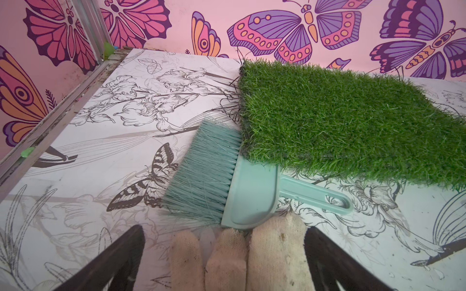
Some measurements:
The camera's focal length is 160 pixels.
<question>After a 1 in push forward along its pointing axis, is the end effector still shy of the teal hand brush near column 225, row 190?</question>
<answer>yes</answer>
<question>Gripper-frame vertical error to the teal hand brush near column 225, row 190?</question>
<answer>1.3 in down</answer>
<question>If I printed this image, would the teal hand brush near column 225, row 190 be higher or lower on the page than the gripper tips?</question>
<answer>higher</answer>
